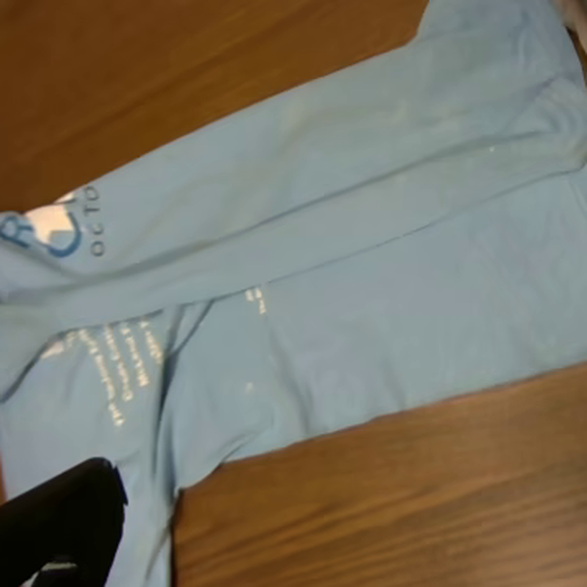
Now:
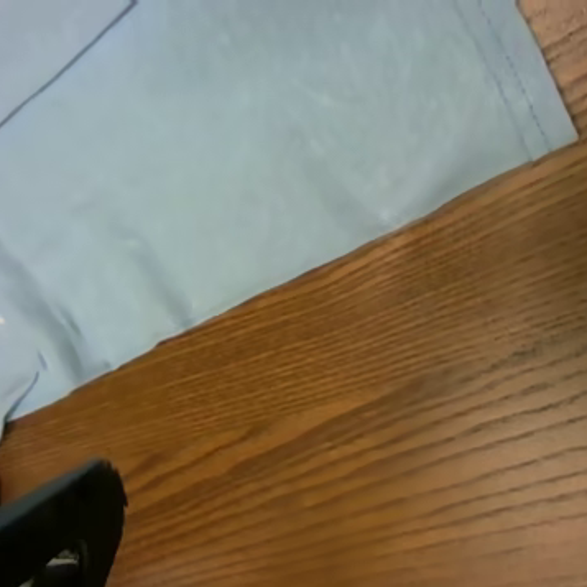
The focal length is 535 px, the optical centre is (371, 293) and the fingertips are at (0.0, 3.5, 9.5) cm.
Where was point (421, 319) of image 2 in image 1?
[561, 425]
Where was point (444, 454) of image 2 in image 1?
[562, 520]
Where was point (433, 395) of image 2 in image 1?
[560, 476]
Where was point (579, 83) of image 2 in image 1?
out of view
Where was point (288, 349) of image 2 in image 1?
[467, 434]
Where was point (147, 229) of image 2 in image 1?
[390, 344]
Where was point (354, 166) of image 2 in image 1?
[537, 331]
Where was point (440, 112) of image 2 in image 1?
out of view
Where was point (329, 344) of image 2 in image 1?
[497, 434]
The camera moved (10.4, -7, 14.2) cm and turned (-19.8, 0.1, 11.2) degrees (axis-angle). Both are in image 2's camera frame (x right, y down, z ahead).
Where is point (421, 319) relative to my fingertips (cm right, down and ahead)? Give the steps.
Match in image 1: (561, 425)
Lens distortion: small
Corrected for the turn = (561, 425) rotated by (19.8, -0.1, -11.2) degrees = (561, 200)
Parallax in x = 561 - 421 = 140 px
Pixels from centre = 561 - 371 = 190 px
Depth = (focal length × move right - pixels from centre × move ahead) / parallax = (535 × 10.4 - 190 × 14.2) / 140 = (5564 - 2698) / 140 = 2866 / 140 = 20.5 cm
Right of the camera = (x - centre x) × depth / focal length = (421 - 371) × 20.5 / 535 = 1.9 cm
Down from the camera = (y - centre y) × depth / focal length = (319 - 293) × 20.5 / 535 = 1.0 cm
From the fingertips = (right, down, depth) - fingertips = (1.9, 1.0, 20.5) - (0.0, 3.5, 9.5) = (1.9, -2.5, 11.0) cm
Between the fingers? no
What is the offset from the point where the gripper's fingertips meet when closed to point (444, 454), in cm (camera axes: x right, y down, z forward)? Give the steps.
Match in image 1: (562, 520)
Lens distortion: small
Corrected for the turn = (562, 520) rotated by (19.8, -0.1, -11.2) degrees = (568, 286)
Parallax in y = 286 - 454 = -168 px
Pixels from centre = 286 - 293 = -7 px
Depth = (focal length × move down - pixels from centre × move ahead) / parallax = (535 × (-7) - (-7) × 14.2) / (-168) = (-3745 - (-99.4)) / (-168) = -3645.6 / (-168) = 21.7 cm
Right of the camera = (x - centre x) × depth / focal length = (444 - 371) × 21.7 / 535 = 3.0 cm
Down from the camera = (y - centre y) × depth / focal length = (454 - 293) × 21.7 / 535 = 6.5 cm
From the fingertips = (right, down, depth) - fingertips = (3.0, 6.5, 21.7) - (0.0, 3.5, 9.5) = (3.0, 3.0, 12.2) cm
Between the fingers? no
